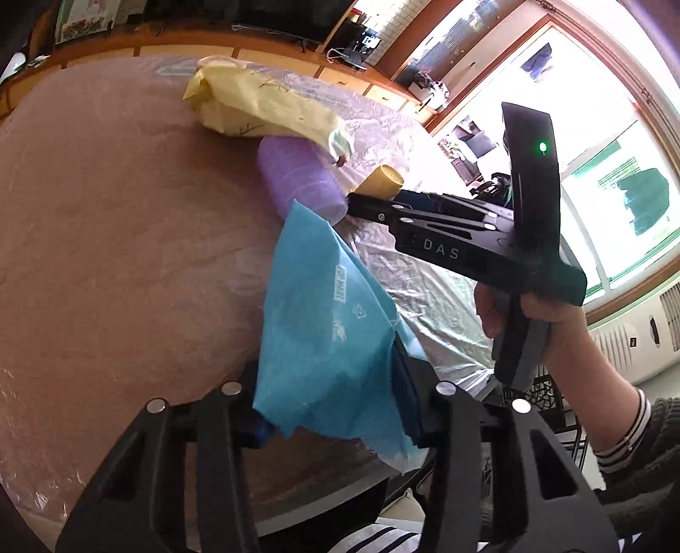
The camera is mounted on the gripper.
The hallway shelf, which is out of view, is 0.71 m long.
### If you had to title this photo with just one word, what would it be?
Gripping

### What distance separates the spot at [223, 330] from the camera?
~12.5 centimeters

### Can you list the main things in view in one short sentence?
There is a covered table with a few colourful items on it, two black grippers, a person's hand, a wooden cabinet and a bright window.

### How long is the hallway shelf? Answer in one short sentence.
The hallway shelf is 0.71 m long.

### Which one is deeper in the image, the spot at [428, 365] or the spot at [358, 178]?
the spot at [358, 178]

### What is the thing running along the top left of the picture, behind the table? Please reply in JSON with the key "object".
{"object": "wooden cabinet with drawers"}

